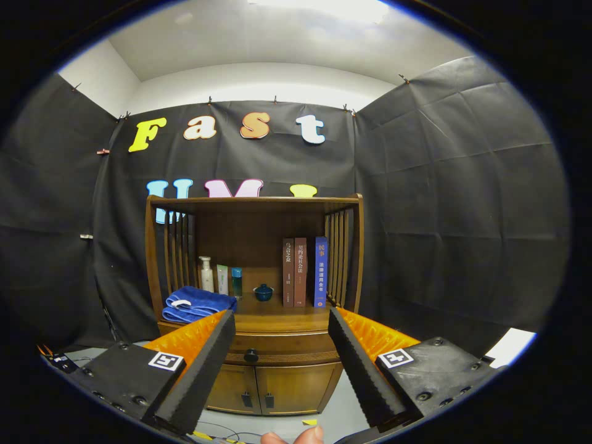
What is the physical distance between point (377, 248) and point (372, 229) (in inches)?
5.47

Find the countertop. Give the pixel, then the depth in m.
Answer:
[276,317], 0.535 m

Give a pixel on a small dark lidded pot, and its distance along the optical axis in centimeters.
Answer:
(263, 291), 66.7 centimeters

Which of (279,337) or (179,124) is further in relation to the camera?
(179,124)

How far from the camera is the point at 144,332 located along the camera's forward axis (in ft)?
3.053

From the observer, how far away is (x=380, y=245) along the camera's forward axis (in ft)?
3.556

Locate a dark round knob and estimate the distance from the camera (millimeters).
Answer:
(251, 355), 381 millimeters

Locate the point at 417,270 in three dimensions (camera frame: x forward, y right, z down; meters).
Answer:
(0.820, 0.592, 0.257)

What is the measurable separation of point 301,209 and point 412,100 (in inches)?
41.60

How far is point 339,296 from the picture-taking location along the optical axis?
0.609m

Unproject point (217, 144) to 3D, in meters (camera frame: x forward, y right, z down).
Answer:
(1.205, -0.516, -0.610)

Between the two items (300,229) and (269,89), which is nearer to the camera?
(300,229)

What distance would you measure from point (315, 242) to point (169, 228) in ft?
1.606

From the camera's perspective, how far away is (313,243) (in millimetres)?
660

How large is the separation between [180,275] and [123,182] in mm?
1013

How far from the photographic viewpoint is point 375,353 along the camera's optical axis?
7.5cm

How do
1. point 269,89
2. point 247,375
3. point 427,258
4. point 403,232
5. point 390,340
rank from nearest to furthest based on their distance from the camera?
point 390,340 → point 247,375 → point 427,258 → point 403,232 → point 269,89

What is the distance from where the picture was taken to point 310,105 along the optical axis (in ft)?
4.614

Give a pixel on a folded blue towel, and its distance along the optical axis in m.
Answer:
[200, 303], 0.480 m

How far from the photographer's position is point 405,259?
904 millimetres

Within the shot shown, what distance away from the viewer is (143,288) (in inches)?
38.52
